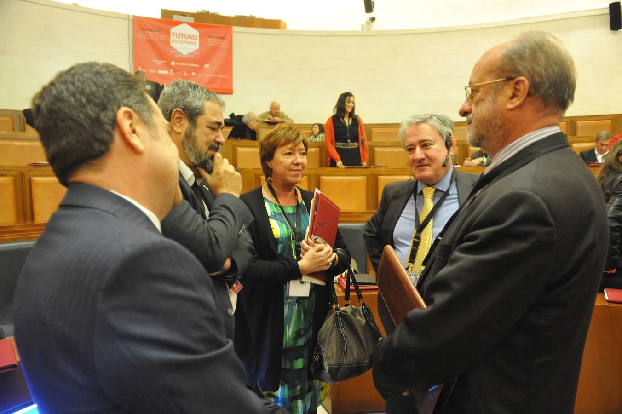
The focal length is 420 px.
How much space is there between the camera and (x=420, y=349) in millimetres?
921

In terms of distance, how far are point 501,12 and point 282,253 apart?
8.01 meters

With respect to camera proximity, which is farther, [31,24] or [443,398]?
[31,24]

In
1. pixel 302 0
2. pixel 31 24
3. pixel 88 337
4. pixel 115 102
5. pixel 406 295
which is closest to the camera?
pixel 88 337

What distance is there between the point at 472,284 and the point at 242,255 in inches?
29.5

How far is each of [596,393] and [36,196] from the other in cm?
364

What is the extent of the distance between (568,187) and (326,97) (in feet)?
25.1

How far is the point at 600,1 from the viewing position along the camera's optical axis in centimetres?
721

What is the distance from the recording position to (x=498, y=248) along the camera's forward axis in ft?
2.77

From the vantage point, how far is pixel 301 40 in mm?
8062

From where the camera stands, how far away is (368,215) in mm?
3207

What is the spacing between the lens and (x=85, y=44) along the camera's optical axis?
7.19 metres

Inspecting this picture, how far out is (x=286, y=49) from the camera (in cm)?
807

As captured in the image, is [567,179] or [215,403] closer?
[215,403]

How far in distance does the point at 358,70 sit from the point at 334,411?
6.94 m

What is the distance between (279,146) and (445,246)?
1.11 meters

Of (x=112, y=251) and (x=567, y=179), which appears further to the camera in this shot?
(x=567, y=179)

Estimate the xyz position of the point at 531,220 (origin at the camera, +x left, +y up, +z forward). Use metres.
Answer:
(-0.43, -0.03, 0.82)

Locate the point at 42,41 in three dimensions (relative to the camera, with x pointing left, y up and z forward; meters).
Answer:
(4.41, 2.71, 6.91)

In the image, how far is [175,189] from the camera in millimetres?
749

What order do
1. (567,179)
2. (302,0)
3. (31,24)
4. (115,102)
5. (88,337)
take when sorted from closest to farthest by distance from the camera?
(88,337), (115,102), (567,179), (31,24), (302,0)

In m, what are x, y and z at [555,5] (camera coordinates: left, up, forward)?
(-4.35, 3.59, 7.48)

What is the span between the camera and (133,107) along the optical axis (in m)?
0.66
